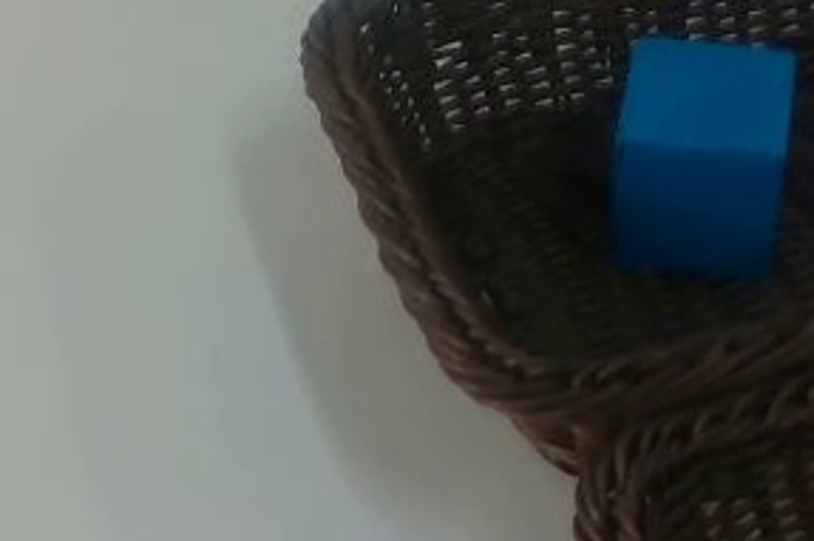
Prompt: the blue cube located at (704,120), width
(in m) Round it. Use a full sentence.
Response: A gripper closing on the blue cube located at (704,120) needs an opening of about 0.05 metres.

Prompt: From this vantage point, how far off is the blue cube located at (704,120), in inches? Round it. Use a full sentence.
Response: The blue cube located at (704,120) has a depth from the camera of 20 inches.

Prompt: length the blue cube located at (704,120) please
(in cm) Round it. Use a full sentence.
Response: The estimate for the length of the blue cube located at (704,120) is 7 centimetres.

